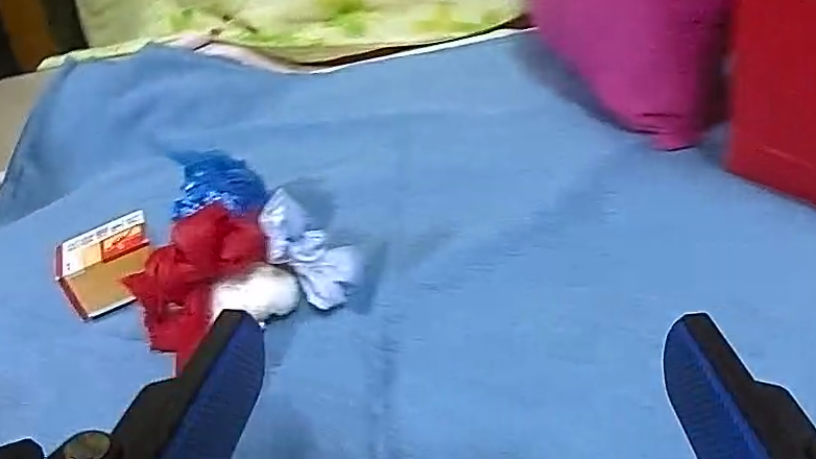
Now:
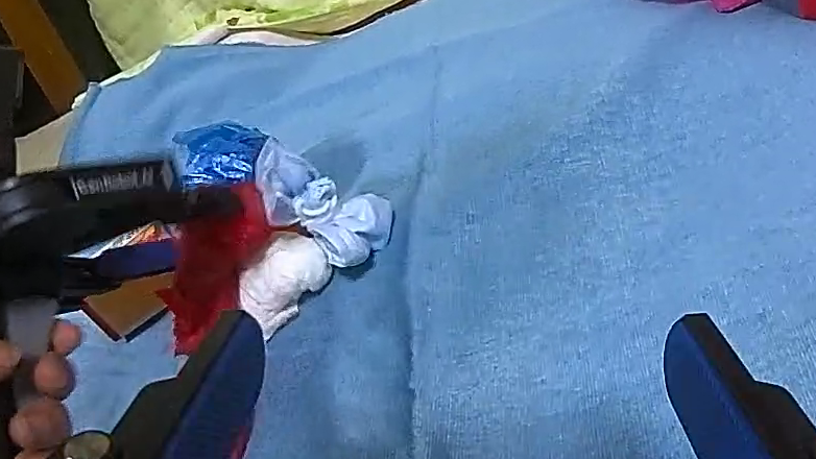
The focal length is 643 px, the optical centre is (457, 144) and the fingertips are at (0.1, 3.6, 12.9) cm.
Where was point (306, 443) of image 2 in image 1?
[277, 448]
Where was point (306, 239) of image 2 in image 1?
[289, 276]
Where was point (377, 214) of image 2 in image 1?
[354, 267]
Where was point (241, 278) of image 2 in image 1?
[214, 290]
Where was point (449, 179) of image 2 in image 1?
[413, 245]
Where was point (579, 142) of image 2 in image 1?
[525, 240]
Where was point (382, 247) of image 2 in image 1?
[352, 294]
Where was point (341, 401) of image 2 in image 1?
[304, 416]
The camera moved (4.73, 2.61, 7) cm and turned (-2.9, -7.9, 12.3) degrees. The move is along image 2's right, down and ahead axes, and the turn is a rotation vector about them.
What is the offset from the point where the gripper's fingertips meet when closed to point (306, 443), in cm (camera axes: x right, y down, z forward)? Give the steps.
Match in image 1: (277, 448)
Lens distortion: significant, but it mostly cancels in the depth
Corrected for the turn = (277, 448) rotated by (2.9, 7.9, -12.3) degrees = (434, 424)
Disparity in x = 434 − 306 = 128 px
Pixels from centre = 434 − 457 = -23 px
Depth = (focal length × move right − pixels from centre × move ahead) / disparity = (643 × 4.73 − (-23) × 7) / 128 = (3041.39 − (-161)) / 128 = 3202.39 / 128 = 25.0 cm
Right of the camera ≈ -6.5 cm
Down from the camera ≈ 12.9 cm
From the fingertips = (right, down, depth) − fingertips = (-6.5, 12.9, 25.0) − (0.1, 3.6, 12.9) = (-6.6, 9.3, 12.1) cm
If I closed now, would that point be between the fingertips? no
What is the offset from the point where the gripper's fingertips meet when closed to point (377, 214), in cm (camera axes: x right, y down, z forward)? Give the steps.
Match in image 1: (354, 267)
Lens distortion: small
Corrected for the turn = (354, 267) rotated by (2.9, 7.9, -12.3) degrees = (468, 242)
Disparity in x = 468 − 377 = 91 px
Pixels from centre = 468 − 457 = 11 px
Depth = (focal length × move right − pixels from centre × move ahead) / disparity = (643 × 4.73 − 11 × 7) / 91 = (3041.39 − 77) / 91 = 2964.39 / 91 = 32.6 cm
Right of the camera = (x − centre x) × depth / focal length = (377 − 457) × 32.6 / 643 = -4.1 cm
Down from the camera = (y − centre y) × depth / focal length = (214 − 144) × 32.6 / 643 = 3.5 cm
From the fingertips = (right, down, depth) − fingertips = (-4.1, 3.5, 32.6) − (0.1, 3.6, 12.9) = (-4.2, -0.1, 19.7) cm
If I closed now, would that point be between the fingertips? no
